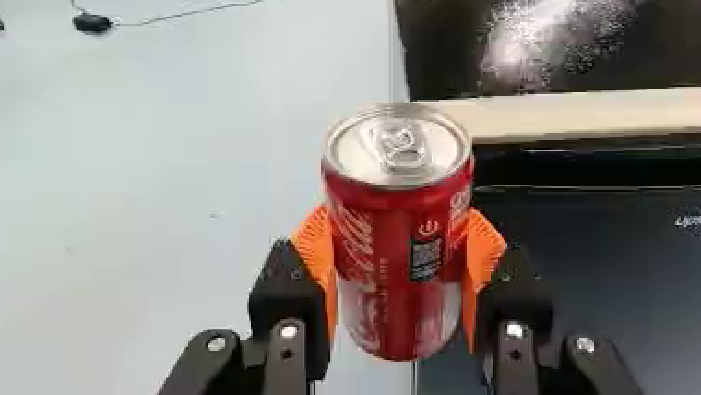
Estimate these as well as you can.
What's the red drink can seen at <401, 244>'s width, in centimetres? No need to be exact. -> 5 centimetres
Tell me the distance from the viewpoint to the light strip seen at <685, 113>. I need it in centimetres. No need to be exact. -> 36 centimetres
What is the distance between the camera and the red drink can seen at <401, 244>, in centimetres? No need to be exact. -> 17 centimetres
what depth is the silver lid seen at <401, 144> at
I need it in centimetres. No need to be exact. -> 17 centimetres
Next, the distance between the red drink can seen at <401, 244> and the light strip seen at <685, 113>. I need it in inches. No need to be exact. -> 12 inches
